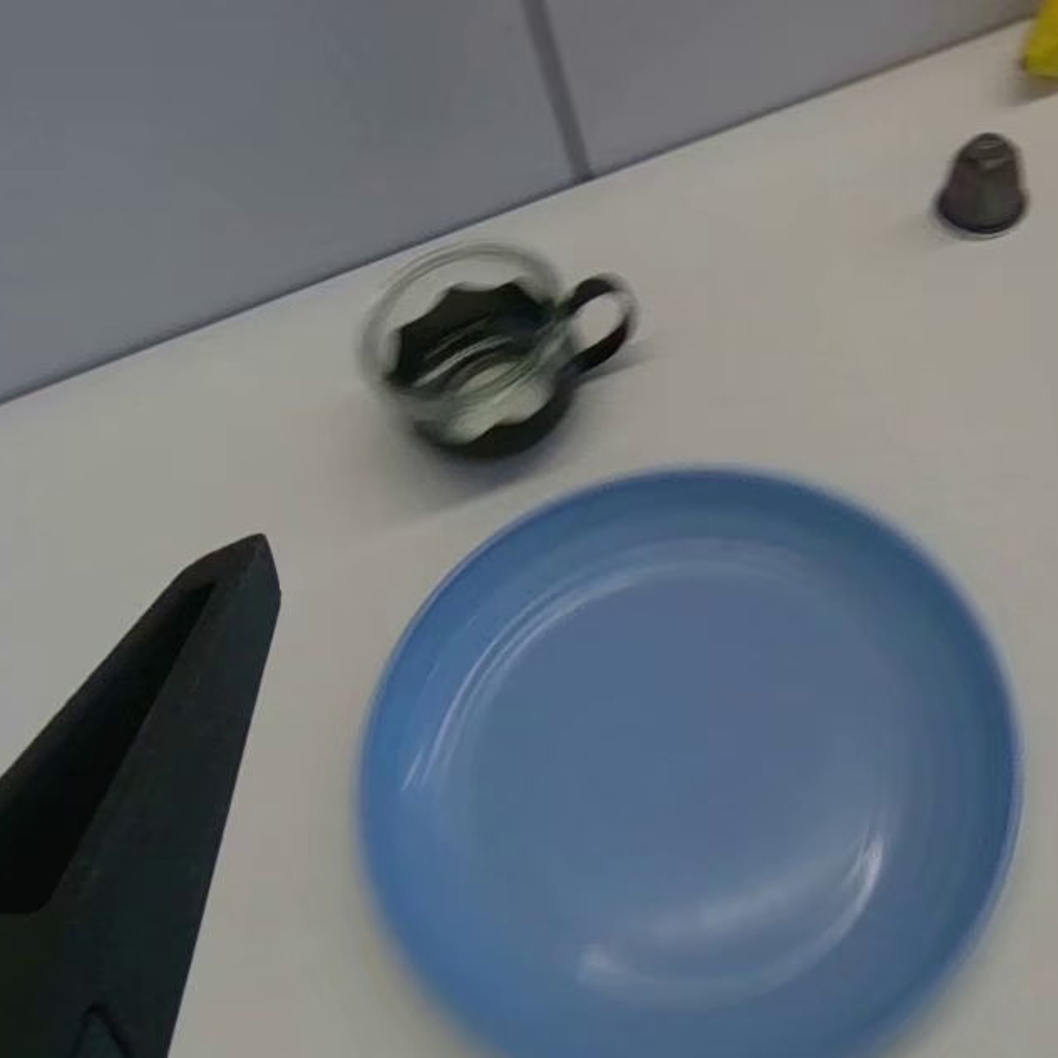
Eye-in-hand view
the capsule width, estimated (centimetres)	3.5
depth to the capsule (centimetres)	40.8
